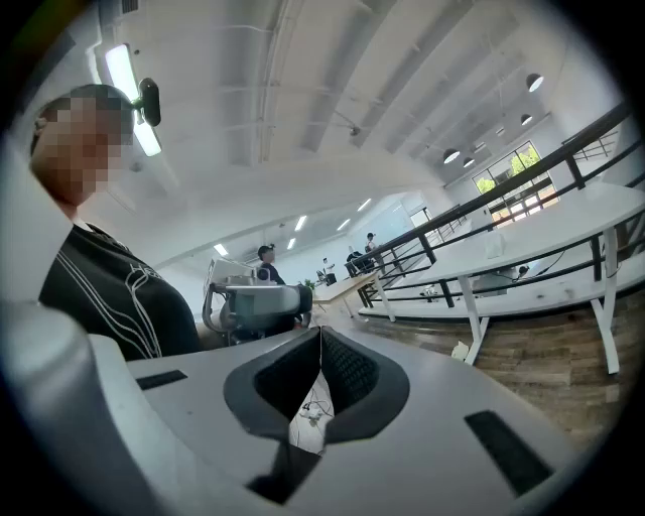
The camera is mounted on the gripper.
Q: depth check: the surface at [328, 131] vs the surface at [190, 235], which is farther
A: The surface at [328, 131].
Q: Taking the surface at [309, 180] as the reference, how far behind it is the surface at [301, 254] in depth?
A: Approximately 350 centimeters.
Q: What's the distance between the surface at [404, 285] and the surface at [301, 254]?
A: Approximately 520 centimeters.
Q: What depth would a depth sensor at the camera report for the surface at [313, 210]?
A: Approximately 319 centimeters.
